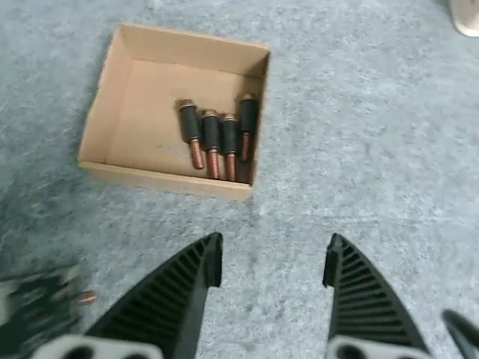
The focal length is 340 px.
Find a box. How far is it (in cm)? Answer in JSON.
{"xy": [119, 90], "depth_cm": 35.7}
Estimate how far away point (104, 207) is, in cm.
33.2
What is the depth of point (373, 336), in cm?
8.0
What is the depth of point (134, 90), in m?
0.371
